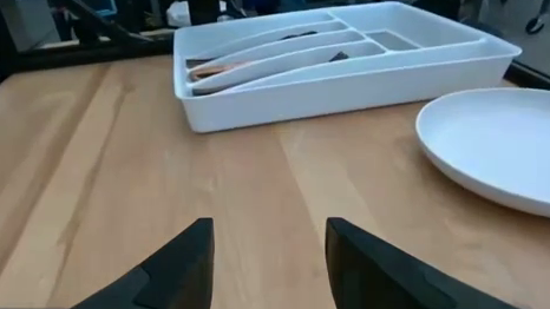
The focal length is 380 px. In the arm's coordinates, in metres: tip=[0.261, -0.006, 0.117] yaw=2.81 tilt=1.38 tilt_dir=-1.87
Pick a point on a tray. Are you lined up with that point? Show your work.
Tray: at (352, 76)
Where the gripper would land if it went straight down: below the picture
Error right in the picture ≈ 0.104 m
Error up in the picture ≈ 0.310 m
Picture right, in the arm's axes = (cos(yaw), sin(yaw)) = (cos(2.81), sin(2.81)) = (-0.946, 0.326)
Picture up, in the arm's axes = (-sin(yaw), cos(yaw)) = (-0.326, -0.946)
Move = error right × picture right + error up × picture up = 0.104 × (-0.946, 0.326) + 0.310 × (-0.326, -0.946) = (-0.199, -0.259) m
Target = tip + move = (0.261, -0.006) + (-0.199, -0.259) = (0.062, -0.265) m
Length of the move = √((-0.199)² + (-0.259)²) = 0.327 m
Lined up (within 0.02 m)? 0.327 ≥ 0.02, so no
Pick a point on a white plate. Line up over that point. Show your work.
White plate: at (529, 146)
Where the gripper would land if it went straight down: below the picture
Error right in the picture ≈ 0.234 m
Error up in the picture ≈ 0.211 m
Picture right, in the arm's axes = (cos(yaw), sin(yaw)) = (cos(2.81), sin(2.81)) = (-0.946, 0.326)
Picture up, in the arm's axes = (-sin(yaw), cos(yaw)) = (-0.326, -0.946)
Move = error right × picture right + error up × picture up = 0.234 × (-0.946, 0.326) + 0.211 × (-0.326, -0.946) = (-0.290, -0.123) m
Target = tip + move = (0.261, -0.006) + (-0.290, -0.123) = (-0.029, -0.129) m
Length of the move = √((-0.290)² + (-0.123)²) = 0.315 m
Lined up to begin with (within 0.02 m)? 0.315 ≥ 0.02, so no
